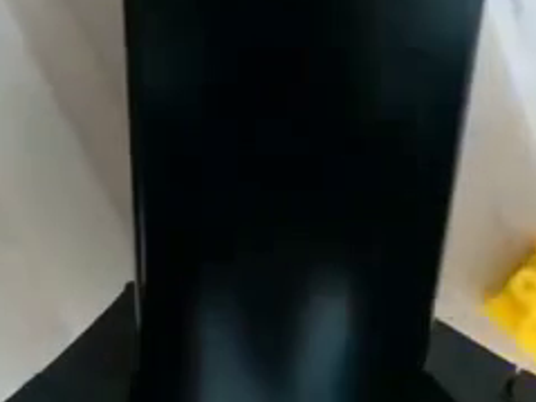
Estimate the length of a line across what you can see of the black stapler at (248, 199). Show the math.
Real size: about 2.8 cm
Edges: (135, 199), (449, 199)
Size in the image = 449 - 135 = 314 px
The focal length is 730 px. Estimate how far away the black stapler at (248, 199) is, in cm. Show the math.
Distance = focal length * real size / size in the image = 730 * 2.8 / 314 = 6.5 cm
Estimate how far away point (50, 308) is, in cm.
13.2
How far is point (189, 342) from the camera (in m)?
0.070
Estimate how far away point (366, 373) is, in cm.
7.2
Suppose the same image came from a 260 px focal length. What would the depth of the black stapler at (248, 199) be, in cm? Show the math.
Distance = focal length * real size / size in the image = 260 * 2.8 / 314 = 2.3 cm
